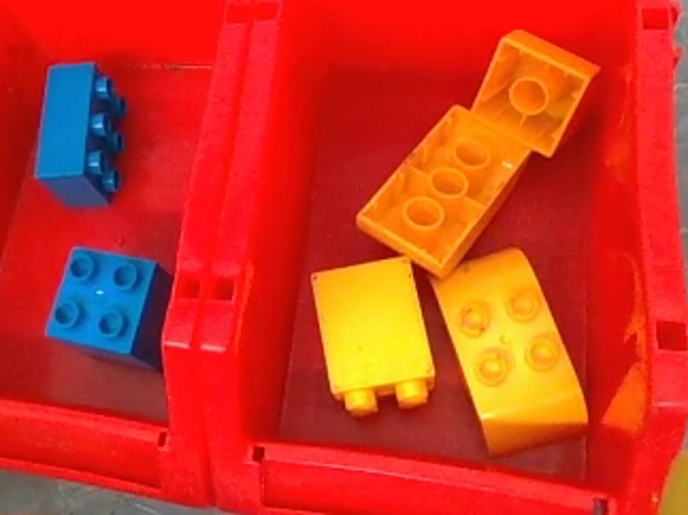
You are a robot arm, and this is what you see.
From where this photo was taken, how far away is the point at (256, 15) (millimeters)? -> Roughly 254 mm.
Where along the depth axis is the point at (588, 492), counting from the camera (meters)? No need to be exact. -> Roughly 0.23 m.
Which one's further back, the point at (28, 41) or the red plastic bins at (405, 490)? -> The point at (28, 41).
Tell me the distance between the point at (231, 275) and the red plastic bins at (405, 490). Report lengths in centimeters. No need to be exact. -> Roughly 8 cm.
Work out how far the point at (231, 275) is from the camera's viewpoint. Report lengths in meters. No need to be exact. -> Roughly 0.23 m.
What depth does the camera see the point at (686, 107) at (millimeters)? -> Roughly 311 mm.
